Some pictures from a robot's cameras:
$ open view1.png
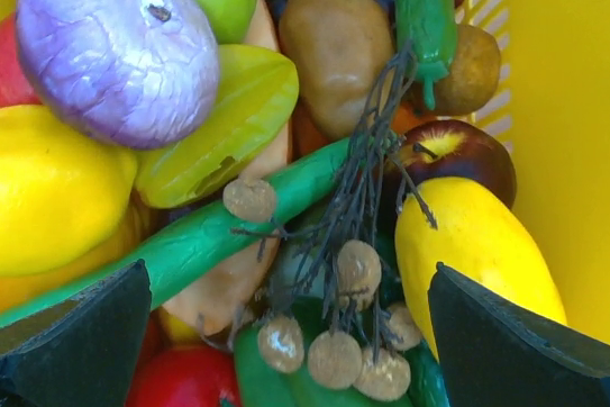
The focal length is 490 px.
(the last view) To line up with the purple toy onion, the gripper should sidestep left.
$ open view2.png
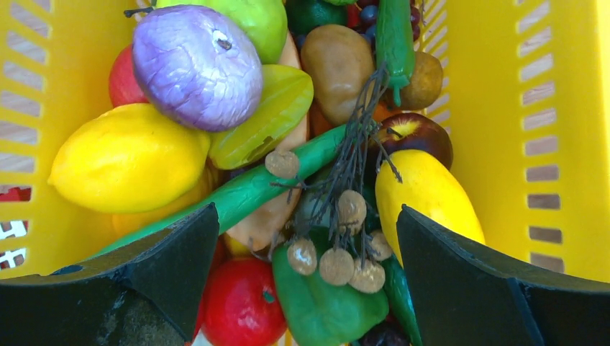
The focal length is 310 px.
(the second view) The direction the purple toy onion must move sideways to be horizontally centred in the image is right.
